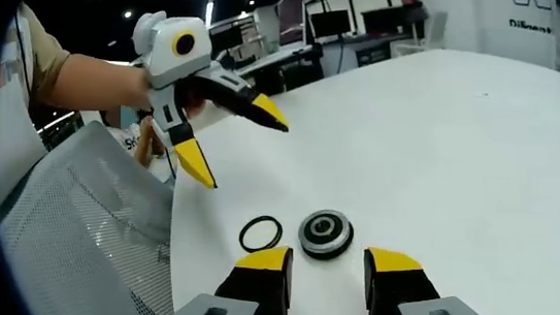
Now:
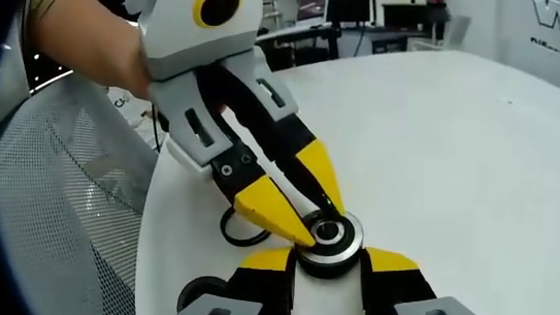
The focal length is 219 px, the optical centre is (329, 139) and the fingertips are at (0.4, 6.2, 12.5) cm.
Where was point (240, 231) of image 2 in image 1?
[256, 241]
